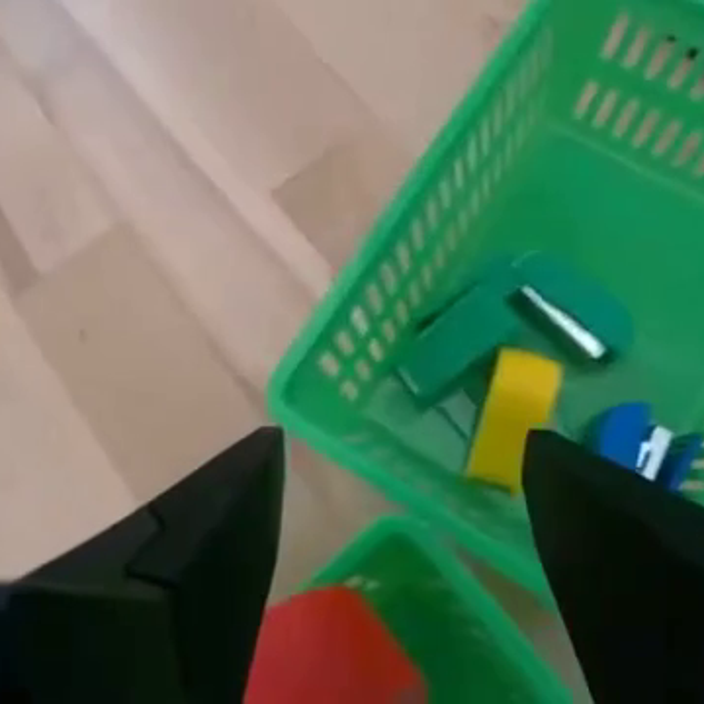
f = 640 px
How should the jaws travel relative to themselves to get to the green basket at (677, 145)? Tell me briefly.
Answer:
The move is 91 mm to the right, 47 mm up and 112 mm forward.
